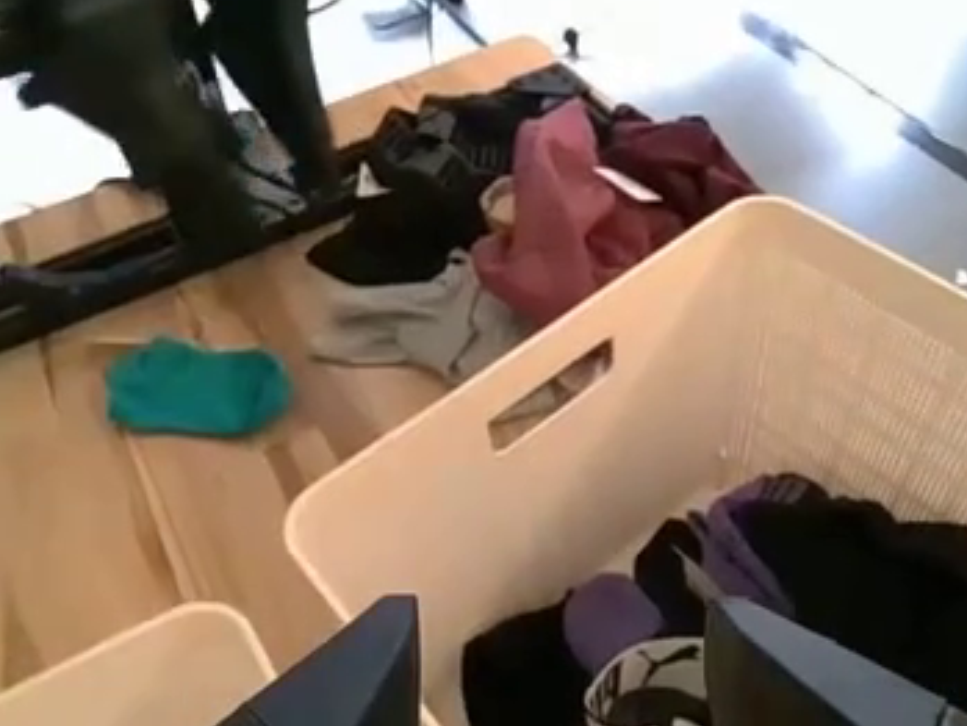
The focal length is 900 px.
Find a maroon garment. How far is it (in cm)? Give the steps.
Location: (588, 231)
Endpoints: (483, 279), (601, 178)
Apparent span = sqrt((601 - 483)**2 + (279 - 178)**2) = 155 px
Physical span ~ 11.5 cm
Depth = focal length * physical span / apparent span = 900 * 11.5 / 155 = 66.8 cm
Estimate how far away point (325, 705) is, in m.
0.074
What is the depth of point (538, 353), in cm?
39.7
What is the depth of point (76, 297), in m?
0.753
